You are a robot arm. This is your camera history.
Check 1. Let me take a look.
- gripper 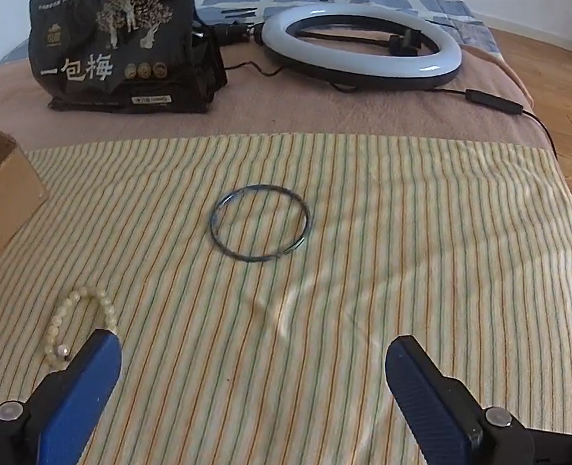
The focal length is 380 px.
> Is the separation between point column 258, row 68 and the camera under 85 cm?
yes
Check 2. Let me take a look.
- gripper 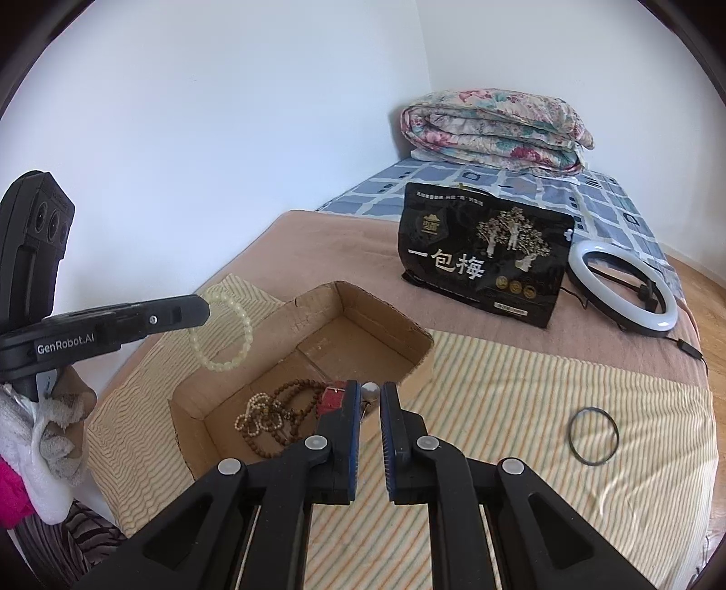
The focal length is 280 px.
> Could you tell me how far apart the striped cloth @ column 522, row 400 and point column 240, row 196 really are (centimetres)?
65.2 cm
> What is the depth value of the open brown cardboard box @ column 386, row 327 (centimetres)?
32.4 cm
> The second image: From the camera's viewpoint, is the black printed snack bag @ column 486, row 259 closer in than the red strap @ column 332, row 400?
no
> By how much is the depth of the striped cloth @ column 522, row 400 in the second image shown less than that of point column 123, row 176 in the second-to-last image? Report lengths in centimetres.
5.7 cm
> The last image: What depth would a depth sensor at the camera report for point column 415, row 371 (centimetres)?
24.0 cm
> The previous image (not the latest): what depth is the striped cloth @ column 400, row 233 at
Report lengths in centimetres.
26.2 cm
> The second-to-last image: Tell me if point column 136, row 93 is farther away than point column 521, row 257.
yes
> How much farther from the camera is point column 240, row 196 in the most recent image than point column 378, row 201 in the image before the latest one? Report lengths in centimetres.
27.6 cm
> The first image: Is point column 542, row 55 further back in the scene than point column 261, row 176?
yes
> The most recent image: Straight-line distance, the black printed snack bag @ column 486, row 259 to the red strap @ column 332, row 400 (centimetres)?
25.6 cm
